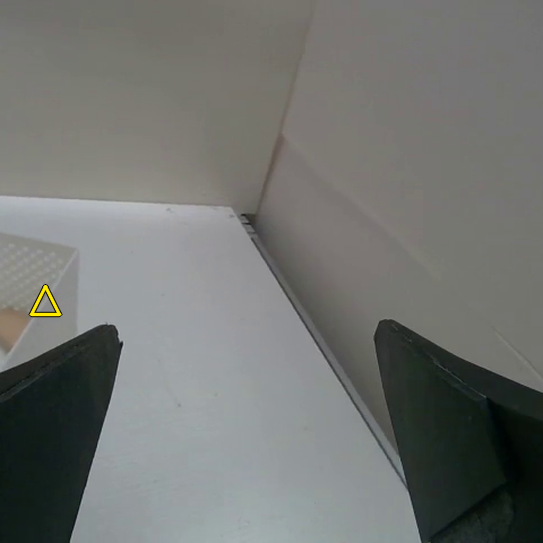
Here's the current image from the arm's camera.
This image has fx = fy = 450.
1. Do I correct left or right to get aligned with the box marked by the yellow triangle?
Left, as far as I can tell.
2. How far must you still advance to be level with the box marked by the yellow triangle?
Still 4.9 inches.
